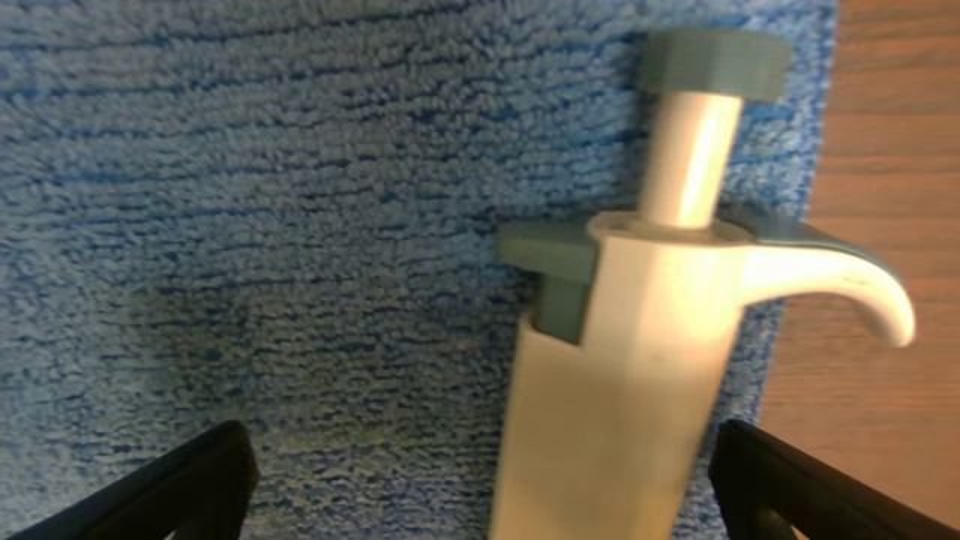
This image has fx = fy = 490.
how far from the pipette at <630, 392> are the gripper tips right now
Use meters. About 0.036 meters from the pipette at <630, 392>.
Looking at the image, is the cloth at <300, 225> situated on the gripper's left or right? Pretty sure it's left.
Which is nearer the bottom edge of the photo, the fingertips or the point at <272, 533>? The point at <272, 533> is nearer the bottom of the photo than the fingertips.
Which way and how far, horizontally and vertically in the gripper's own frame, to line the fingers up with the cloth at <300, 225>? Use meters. Move the gripper 0.032 meters to the left and 0.043 meters up.
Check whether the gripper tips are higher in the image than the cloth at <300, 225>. No.
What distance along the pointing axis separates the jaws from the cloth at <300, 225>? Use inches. That'd be 0.4 inches.
